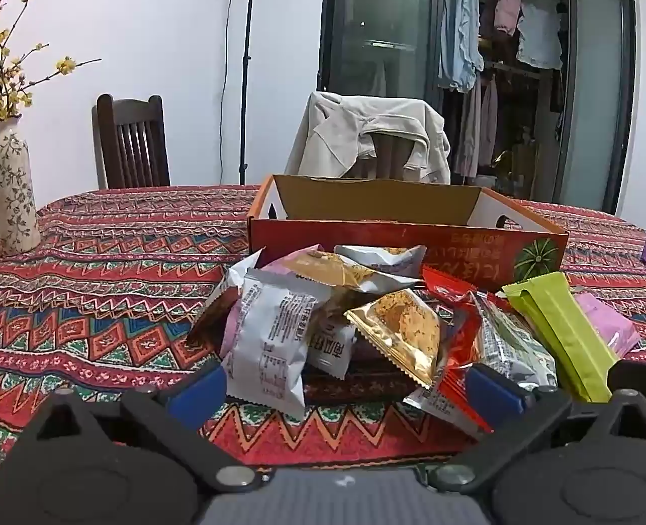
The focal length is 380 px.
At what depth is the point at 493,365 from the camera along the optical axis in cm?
17.4

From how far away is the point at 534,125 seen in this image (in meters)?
3.570

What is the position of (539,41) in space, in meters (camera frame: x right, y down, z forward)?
(1.783, -1.898, 2.383)

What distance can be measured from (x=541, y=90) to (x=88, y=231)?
4.358m

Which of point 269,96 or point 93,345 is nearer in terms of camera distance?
point 93,345

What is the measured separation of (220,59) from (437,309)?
5.865 feet

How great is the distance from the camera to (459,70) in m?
2.342

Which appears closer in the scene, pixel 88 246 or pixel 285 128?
pixel 88 246

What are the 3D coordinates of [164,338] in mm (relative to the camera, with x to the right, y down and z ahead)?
(-122, 57, 267)

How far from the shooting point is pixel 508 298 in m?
0.274

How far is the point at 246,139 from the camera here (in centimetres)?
184.1

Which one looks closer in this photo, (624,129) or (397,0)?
(397,0)

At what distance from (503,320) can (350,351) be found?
0.366 feet

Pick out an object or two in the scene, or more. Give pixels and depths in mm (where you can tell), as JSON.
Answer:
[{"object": "floral vase", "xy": [10, 190]}, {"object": "gold cracker packet", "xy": [400, 332], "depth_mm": 219}, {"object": "beige jacket", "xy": [332, 140], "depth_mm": 1242}, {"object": "open red cardboard box", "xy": [400, 240], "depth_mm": 327}, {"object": "long green packet", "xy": [566, 336], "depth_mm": 213}, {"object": "white packet", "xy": [269, 341], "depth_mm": 205}]

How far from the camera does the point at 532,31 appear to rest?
2343mm

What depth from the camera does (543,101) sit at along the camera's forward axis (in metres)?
3.335

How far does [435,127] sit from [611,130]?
6.607 ft

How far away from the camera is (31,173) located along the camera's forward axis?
1.817 feet
